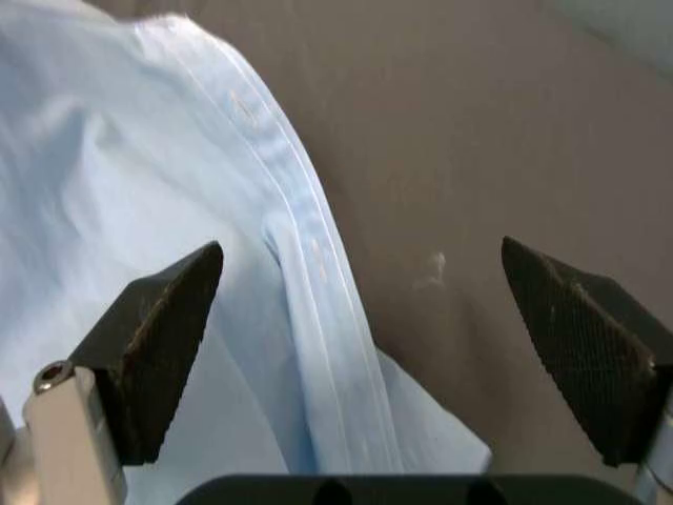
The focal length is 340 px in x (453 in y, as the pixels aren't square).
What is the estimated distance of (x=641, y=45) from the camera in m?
0.324

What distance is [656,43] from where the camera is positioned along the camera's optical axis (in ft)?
1.046

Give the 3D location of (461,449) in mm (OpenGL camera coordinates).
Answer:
(65, -75, -175)

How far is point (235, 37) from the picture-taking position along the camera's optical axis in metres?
0.249

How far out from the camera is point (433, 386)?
0.193 meters

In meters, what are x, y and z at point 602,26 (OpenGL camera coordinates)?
(0.259, 0.165, -0.332)

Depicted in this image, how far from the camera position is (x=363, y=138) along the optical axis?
0.762ft

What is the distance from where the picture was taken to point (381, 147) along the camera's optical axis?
0.759 ft

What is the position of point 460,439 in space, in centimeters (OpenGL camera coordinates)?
(6.5, -7.1, -17.7)

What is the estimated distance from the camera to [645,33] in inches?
12.54

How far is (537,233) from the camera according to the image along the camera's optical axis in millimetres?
224

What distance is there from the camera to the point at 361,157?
228 mm
